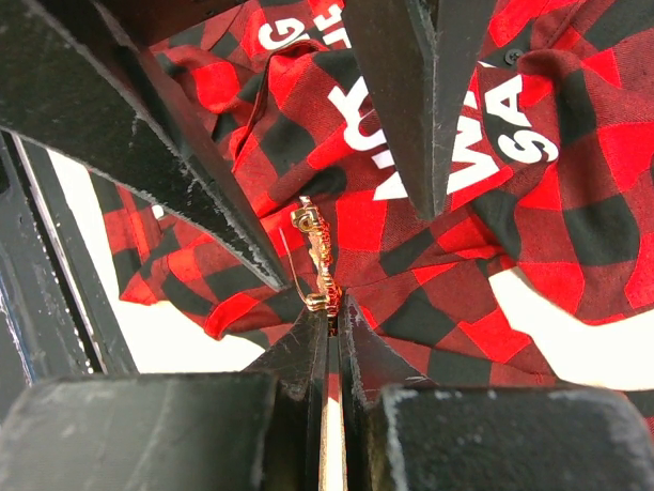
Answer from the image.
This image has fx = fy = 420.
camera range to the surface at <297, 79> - 251 mm
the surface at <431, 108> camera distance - 95 mm
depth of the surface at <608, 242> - 238 mm
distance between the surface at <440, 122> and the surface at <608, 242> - 196 mm
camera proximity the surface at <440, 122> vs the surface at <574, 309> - the surface at <440, 122>
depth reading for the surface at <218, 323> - 309 mm
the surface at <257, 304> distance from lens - 319 mm
